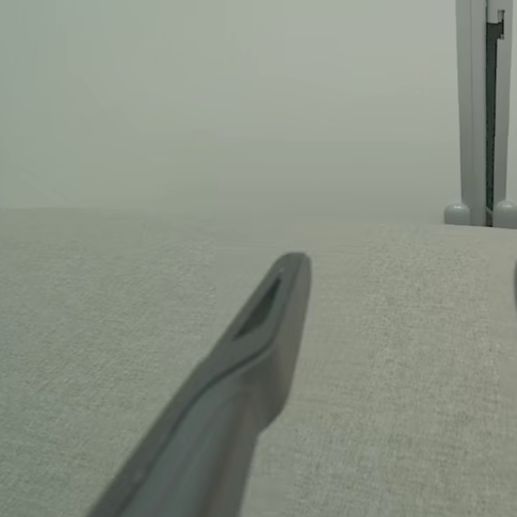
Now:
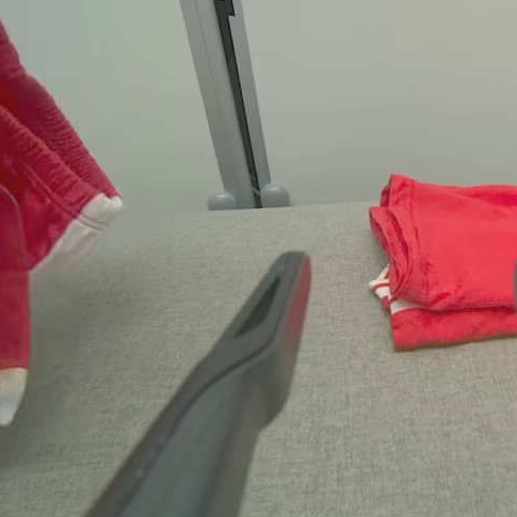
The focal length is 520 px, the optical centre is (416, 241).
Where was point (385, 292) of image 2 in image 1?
out of view
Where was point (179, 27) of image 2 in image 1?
[451, 48]
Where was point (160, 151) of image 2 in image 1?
[410, 160]
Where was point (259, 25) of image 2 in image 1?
out of view
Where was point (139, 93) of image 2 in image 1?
[403, 106]
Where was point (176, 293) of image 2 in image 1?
[478, 309]
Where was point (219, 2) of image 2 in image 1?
[489, 25]
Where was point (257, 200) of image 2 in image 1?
[488, 216]
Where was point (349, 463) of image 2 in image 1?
out of view
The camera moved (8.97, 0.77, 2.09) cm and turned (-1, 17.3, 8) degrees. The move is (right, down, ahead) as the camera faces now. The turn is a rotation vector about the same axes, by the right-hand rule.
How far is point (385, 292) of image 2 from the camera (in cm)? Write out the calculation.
In image 1: out of view, so can't triangulate
Depth by eye ≈ 30.0 cm
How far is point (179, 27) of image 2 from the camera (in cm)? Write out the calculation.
In image 1: (451, 48)
Lens distortion: small
Without the rotation = (451, 48) rotated by (1, -17.3, -8) degrees = (262, 39)
Disparity in x = 262 − 179 = 83 px
Pixels from centre = 262 − 416 = -154 px
Depth = (focal length × move right − pixels from centre × move ahead) / disparity = (520 × 8.97 − (-154) × 2.09) / 83 = (4664.4 − (-321.86)) / 83 = 4986.26 / 83 = 60.1 cm
